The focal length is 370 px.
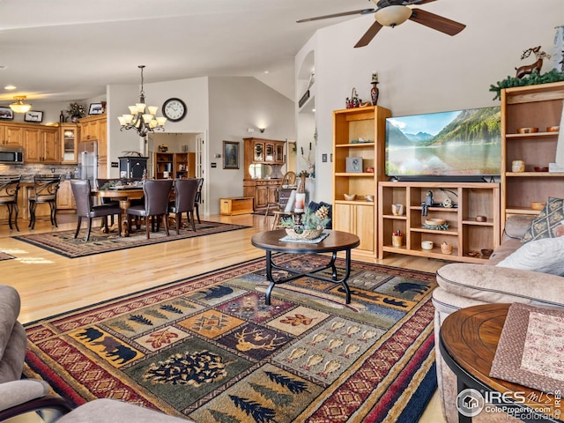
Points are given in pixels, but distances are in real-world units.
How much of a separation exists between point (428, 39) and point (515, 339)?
4450mm

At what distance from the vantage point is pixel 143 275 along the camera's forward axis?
374 centimetres

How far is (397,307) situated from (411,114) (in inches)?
113

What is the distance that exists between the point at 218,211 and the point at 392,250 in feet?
19.0

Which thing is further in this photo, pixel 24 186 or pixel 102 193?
pixel 24 186

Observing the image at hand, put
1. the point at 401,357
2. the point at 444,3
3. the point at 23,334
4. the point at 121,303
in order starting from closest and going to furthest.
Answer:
the point at 23,334 → the point at 401,357 → the point at 121,303 → the point at 444,3

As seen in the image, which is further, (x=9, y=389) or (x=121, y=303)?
(x=121, y=303)

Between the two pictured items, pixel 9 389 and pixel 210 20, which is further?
pixel 210 20

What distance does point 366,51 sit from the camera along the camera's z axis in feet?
16.7

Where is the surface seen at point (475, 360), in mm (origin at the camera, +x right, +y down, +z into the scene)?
(493, 381, 947)

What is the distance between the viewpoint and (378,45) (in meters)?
4.97

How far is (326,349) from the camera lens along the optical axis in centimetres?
215

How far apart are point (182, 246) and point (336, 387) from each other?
152 inches

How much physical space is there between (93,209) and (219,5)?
3.45m

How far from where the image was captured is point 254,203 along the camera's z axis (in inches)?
410

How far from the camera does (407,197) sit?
4.32 m

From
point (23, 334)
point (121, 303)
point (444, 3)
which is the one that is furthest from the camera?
point (444, 3)

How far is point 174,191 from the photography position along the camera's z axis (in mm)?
6230

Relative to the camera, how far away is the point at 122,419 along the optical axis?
901mm

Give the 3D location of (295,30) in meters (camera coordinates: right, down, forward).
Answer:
(0.21, -2.82, 5.79)

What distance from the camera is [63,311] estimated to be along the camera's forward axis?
2760 mm

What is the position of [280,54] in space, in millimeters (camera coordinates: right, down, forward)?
(-26, -3047, 7199)

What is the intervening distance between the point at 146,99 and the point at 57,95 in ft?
8.20
